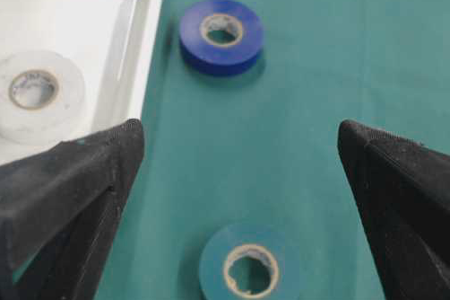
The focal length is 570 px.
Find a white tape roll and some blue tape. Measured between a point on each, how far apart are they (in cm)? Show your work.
White tape roll: at (33, 92), depth ≈ 45.2 cm
Blue tape: at (217, 58), depth ≈ 47.7 cm
Offset across the image ≈ 14.8 cm
Depth offset = 47.7 - 45.2 = 2.5 cm
Total distance = sqrt(offset across the image^2 + depth offset^2) = sqrt(14.8^2 + 2.5^2) = 15.0 cm
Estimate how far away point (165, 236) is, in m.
0.41
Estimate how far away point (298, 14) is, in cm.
53.7
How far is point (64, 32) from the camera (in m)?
0.49
